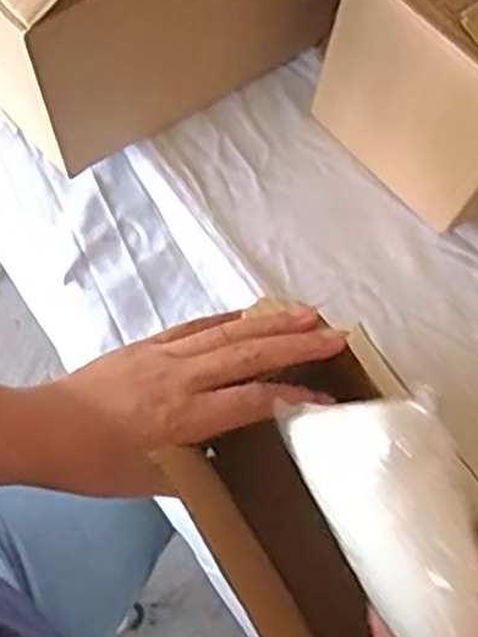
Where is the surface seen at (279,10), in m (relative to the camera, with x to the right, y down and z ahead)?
(0.028, -0.208, 0.526)

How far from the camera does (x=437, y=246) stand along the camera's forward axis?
56.7 cm

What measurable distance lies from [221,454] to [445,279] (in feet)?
0.638

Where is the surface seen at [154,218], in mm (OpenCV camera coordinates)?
(-59, -71, 558)

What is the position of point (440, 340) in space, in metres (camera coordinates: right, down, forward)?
(0.132, 0.013, 0.547)

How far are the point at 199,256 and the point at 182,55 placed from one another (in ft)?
0.437

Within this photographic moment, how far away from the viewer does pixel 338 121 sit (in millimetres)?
557

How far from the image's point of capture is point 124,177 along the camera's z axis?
561 millimetres

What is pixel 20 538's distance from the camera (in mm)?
582

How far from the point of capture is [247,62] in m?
0.560

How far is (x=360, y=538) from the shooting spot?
25.3cm

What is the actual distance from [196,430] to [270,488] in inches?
5.43

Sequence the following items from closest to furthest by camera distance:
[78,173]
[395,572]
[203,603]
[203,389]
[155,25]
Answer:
[395,572] → [203,389] → [155,25] → [78,173] → [203,603]

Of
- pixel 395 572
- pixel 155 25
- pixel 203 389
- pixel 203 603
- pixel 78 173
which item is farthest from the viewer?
pixel 203 603

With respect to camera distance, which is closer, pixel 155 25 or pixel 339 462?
pixel 339 462

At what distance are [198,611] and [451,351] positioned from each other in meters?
0.676

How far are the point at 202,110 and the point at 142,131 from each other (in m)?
0.050

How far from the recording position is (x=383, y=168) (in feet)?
1.823

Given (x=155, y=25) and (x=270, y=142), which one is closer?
(x=155, y=25)

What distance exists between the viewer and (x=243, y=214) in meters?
0.555

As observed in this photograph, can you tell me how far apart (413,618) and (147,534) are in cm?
40.2

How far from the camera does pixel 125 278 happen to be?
54.3 centimetres

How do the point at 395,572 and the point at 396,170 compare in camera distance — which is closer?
the point at 395,572
